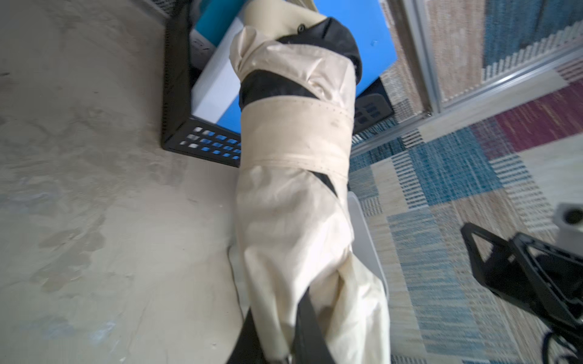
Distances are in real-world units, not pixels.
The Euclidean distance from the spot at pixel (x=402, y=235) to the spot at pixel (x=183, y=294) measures seventy-five centimetres.
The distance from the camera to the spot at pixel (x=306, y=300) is seven centimetres.
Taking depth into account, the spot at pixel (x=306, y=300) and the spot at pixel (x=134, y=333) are twenty-five centimetres apart.
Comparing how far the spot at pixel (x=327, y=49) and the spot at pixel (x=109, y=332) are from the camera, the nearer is the spot at pixel (x=327, y=49).
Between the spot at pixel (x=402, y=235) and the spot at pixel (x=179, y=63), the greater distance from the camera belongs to the spot at pixel (x=402, y=235).
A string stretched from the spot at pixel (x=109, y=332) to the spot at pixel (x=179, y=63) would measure thirty-three centimetres.
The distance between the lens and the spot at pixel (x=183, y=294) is twenty-seven centimetres.
